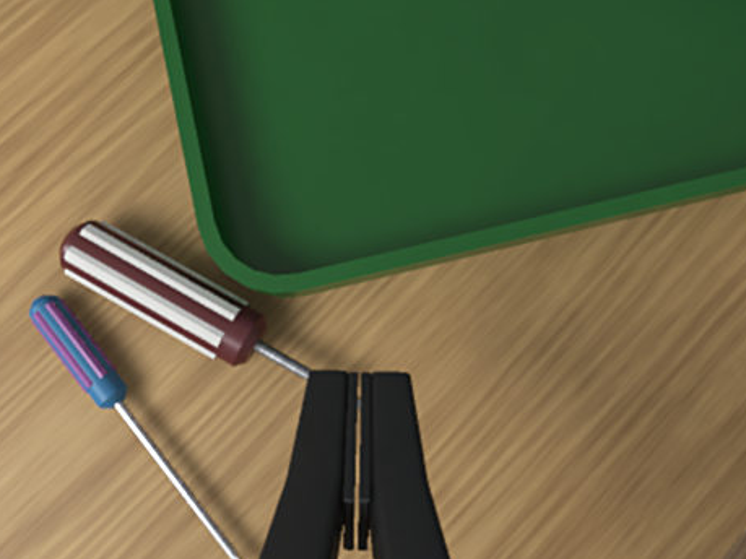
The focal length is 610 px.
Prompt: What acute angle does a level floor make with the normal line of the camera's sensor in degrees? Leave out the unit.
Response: 84

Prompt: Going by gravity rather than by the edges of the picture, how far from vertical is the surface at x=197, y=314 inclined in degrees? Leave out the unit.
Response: 82

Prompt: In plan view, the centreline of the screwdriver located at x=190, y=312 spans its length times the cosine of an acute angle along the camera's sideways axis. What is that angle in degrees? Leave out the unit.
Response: 29

